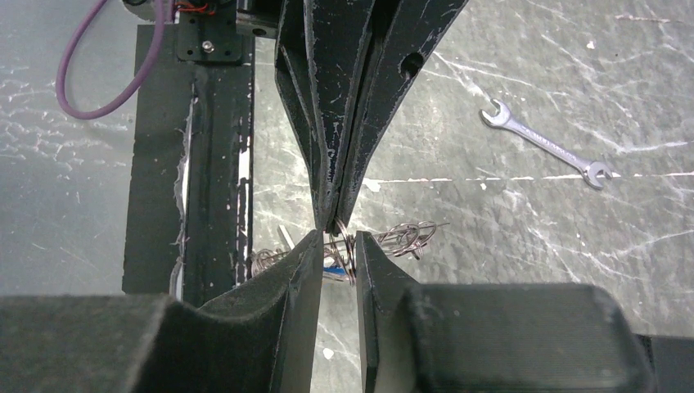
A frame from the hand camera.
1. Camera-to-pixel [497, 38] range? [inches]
17.8 inches.
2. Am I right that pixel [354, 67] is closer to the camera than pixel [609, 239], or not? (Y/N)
Y.
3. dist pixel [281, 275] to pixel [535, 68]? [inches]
18.5 inches.
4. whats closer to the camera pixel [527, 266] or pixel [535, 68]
Pixel [527, 266].
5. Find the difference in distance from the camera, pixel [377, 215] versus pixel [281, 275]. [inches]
11.3 inches.
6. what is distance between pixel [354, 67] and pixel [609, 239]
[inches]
16.6 inches.
